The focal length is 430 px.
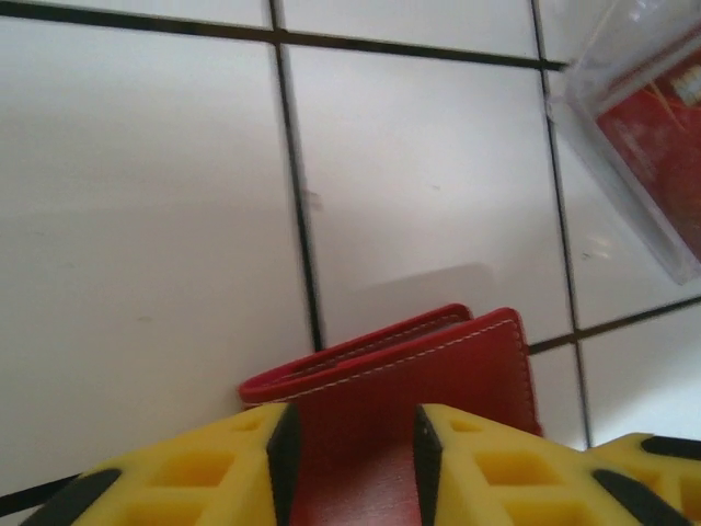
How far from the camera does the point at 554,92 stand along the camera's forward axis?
15.7 cm

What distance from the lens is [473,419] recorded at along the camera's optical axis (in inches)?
3.19

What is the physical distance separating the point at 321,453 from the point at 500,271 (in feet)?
0.272

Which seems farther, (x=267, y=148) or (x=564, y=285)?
(x=564, y=285)

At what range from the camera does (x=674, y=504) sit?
8.7 cm

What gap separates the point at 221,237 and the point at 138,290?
0.022 metres

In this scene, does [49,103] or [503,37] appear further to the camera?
[503,37]

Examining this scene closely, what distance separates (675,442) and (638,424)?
86 millimetres

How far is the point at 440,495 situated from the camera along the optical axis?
66 mm

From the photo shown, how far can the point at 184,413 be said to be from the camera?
0.100 metres

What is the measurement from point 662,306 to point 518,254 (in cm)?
8.5

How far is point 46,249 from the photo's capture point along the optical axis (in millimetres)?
90

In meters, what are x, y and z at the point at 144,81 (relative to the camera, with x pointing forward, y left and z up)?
(0.099, 0.047, 0.043)

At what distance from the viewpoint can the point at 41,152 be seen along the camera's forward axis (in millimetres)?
90

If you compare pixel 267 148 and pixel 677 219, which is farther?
pixel 677 219

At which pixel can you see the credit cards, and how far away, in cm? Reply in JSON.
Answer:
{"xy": [657, 144], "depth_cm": 15.2}

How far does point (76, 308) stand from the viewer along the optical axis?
0.301ft

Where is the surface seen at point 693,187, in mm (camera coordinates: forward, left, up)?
(157, -126, 28)
